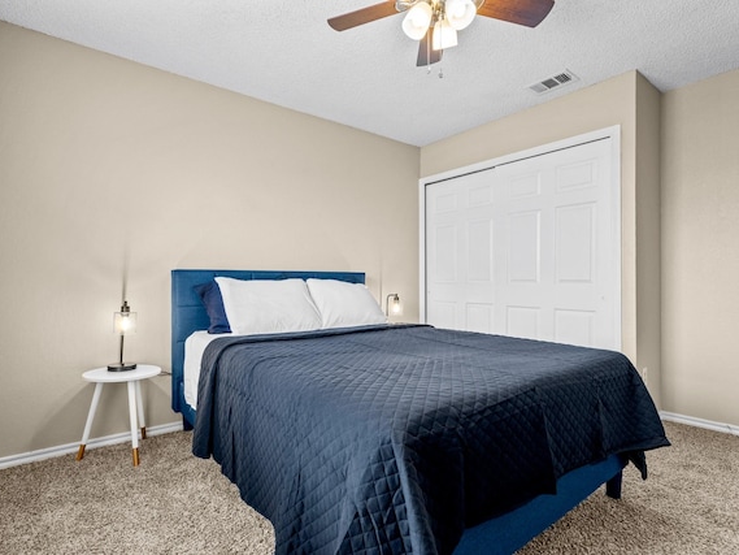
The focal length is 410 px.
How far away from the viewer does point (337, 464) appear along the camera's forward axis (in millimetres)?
1140

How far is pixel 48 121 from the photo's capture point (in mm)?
2404

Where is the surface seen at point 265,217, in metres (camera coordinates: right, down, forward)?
(-0.85, -0.49, 3.36)

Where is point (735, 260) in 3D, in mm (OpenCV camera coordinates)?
(2576, -119, 3017)

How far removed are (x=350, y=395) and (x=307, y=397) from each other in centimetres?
17

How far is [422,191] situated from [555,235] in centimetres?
155

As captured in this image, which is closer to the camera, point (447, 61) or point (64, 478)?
point (64, 478)

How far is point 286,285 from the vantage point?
299 centimetres

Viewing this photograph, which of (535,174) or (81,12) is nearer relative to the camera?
(81,12)

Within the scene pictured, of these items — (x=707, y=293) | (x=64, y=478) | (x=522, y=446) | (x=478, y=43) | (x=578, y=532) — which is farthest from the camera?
(x=707, y=293)

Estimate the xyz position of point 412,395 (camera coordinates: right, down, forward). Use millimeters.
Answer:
(129, 361, 1270)

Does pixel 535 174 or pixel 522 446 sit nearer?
pixel 522 446

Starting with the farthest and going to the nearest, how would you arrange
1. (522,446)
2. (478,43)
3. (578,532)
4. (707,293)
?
(707,293) → (478,43) → (578,532) → (522,446)

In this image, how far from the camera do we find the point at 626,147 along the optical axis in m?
3.06

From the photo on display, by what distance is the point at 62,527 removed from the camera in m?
1.67

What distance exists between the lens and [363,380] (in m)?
1.43

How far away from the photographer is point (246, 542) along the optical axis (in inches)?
62.9

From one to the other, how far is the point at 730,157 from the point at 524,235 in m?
1.46

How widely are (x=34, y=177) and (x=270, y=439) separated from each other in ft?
7.14

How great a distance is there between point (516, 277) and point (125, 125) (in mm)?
3280

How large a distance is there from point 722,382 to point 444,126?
3007mm

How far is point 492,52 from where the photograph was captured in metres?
2.74

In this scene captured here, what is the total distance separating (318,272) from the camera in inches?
142
